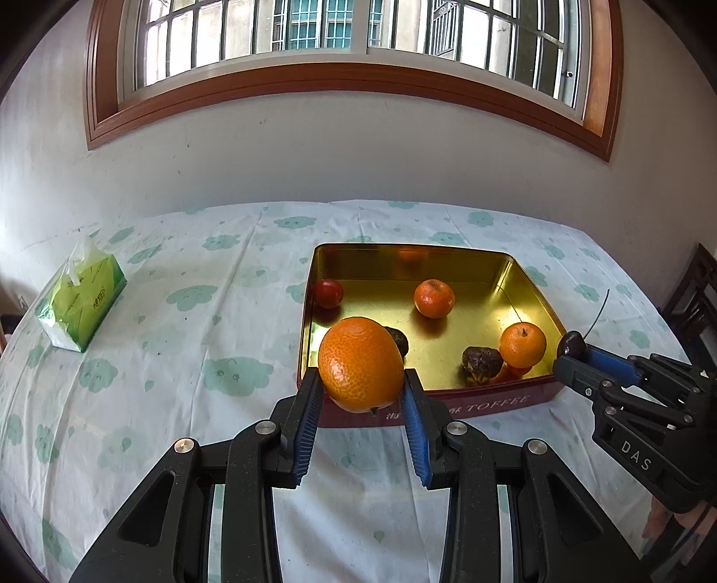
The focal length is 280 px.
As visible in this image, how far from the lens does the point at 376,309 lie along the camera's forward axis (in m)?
0.29

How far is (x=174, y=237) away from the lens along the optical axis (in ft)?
1.28

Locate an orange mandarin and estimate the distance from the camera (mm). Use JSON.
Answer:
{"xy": [360, 363], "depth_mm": 102}

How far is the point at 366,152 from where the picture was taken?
54.5 cm

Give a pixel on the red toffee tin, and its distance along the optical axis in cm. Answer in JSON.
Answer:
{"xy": [474, 406], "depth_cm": 18.3}

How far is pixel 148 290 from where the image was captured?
11.36 inches

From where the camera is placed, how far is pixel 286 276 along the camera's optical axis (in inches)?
12.67

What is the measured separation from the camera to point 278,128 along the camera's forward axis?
0.49 m

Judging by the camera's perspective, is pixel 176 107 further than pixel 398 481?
Yes

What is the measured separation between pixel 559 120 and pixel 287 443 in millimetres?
839

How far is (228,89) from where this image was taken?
0.41 m

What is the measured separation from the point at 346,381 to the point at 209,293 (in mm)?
261

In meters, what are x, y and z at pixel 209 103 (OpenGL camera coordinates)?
(-0.333, 0.439, -0.418)

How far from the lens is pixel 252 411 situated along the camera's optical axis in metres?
0.19

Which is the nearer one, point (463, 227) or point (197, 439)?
point (197, 439)

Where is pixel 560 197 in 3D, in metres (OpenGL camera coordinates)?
(0.591, 0.315, -0.614)

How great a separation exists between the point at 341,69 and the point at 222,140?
30.4 centimetres

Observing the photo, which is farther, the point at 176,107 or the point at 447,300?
the point at 176,107

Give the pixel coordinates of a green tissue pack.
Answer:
[80,300]

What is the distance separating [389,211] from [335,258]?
0.22 meters
